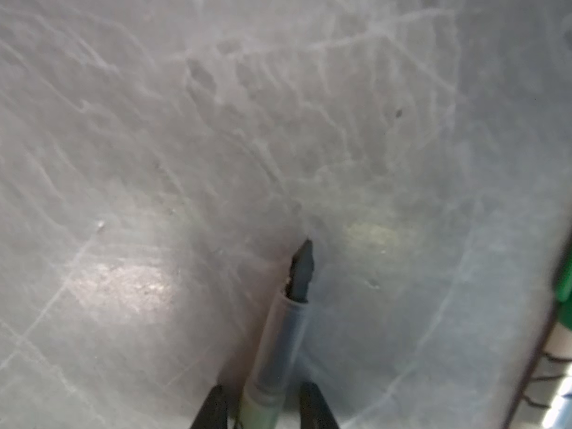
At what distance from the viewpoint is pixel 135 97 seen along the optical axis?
2.78 inches

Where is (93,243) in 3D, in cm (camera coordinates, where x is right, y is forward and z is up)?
(-5.0, 7.8, -0.7)

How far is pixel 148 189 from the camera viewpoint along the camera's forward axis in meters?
0.076

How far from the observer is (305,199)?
0.263 feet

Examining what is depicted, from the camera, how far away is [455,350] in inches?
3.78

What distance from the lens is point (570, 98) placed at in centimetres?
7.9

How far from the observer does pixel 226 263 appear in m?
0.083

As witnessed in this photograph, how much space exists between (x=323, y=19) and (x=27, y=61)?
6.6cm

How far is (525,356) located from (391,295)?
4.7 cm

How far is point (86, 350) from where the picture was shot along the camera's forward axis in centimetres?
8.6

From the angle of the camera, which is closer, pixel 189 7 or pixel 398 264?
pixel 189 7

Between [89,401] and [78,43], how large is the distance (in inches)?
3.66

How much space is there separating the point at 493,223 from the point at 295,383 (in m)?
0.069

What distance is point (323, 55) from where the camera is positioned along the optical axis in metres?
0.072

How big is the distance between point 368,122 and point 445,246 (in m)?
0.038

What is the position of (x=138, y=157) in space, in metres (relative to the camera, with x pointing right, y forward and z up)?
(-0.036, 0.074, 0.013)

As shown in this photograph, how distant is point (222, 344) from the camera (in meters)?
0.089

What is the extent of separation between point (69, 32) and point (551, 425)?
0.158 metres

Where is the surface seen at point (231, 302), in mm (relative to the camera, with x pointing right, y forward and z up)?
(-16, 86, -23)

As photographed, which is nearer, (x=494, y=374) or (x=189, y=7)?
(x=189, y=7)
